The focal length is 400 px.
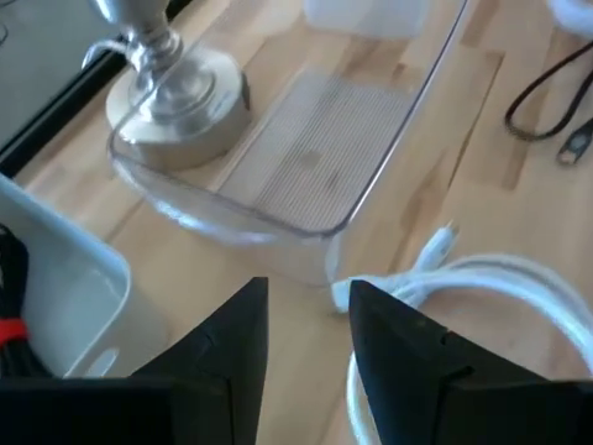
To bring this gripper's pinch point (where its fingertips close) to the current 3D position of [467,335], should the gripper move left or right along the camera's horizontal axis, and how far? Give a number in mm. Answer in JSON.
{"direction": "right", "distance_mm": 104}

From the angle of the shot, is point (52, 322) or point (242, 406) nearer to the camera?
point (242, 406)

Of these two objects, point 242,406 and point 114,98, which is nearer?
point 242,406

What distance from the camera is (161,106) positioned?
32.6 cm

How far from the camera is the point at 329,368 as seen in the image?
251 millimetres

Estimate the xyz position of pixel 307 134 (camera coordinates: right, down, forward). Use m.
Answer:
(0.008, -0.078, 0.357)

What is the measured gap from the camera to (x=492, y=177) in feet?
1.057

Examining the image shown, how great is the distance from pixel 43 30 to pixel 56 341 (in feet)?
8.564

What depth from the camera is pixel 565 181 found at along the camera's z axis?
0.317 metres

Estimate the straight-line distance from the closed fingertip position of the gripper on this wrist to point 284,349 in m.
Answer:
0.161

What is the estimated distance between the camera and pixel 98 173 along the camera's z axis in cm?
34.8

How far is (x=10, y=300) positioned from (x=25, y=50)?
2463 millimetres

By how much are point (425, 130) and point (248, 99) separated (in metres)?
0.160

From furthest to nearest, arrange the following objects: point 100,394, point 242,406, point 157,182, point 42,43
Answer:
point 42,43, point 157,182, point 242,406, point 100,394

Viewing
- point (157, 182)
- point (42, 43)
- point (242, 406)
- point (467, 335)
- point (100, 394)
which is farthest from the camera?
point (42, 43)

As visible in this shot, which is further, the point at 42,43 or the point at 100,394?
the point at 42,43

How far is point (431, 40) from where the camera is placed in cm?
41.5

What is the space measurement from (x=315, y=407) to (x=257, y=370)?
17.4 centimetres

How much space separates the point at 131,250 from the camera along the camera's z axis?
0.304 metres

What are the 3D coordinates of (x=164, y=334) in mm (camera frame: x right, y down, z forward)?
(-89, 76, 265)

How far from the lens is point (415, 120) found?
359 millimetres

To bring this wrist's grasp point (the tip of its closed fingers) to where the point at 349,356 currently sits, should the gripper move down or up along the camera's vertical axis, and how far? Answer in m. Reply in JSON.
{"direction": "down", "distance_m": 0.064}

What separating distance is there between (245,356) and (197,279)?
0.748ft

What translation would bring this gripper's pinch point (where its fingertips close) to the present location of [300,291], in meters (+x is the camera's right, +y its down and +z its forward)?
(-0.001, 0.027, 0.169)

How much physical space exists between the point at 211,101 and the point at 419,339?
0.995ft

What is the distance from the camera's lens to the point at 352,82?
15.32 inches

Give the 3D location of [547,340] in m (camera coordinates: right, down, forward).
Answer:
(0.154, 0.073, 0.253)
